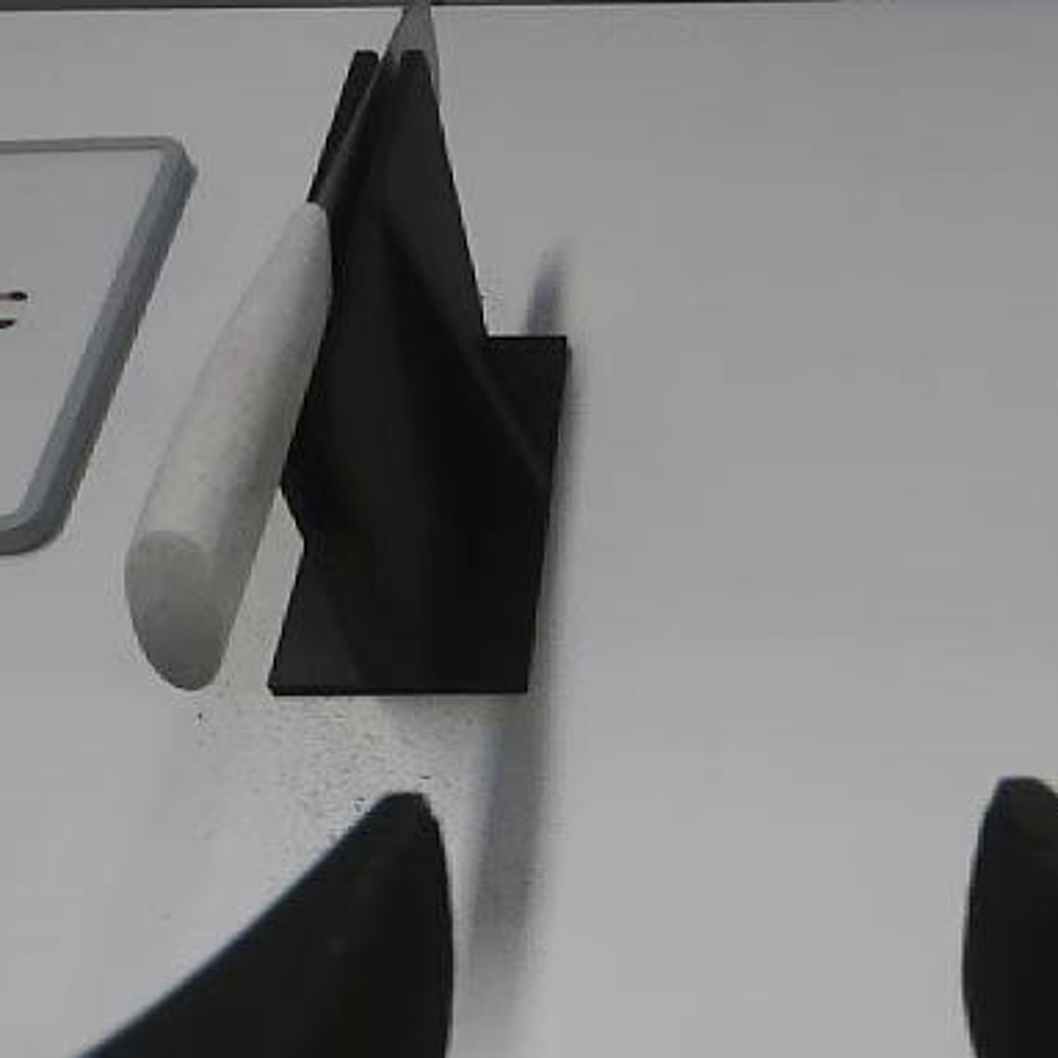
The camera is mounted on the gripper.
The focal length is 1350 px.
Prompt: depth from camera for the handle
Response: 274mm

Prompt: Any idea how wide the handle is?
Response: 23mm

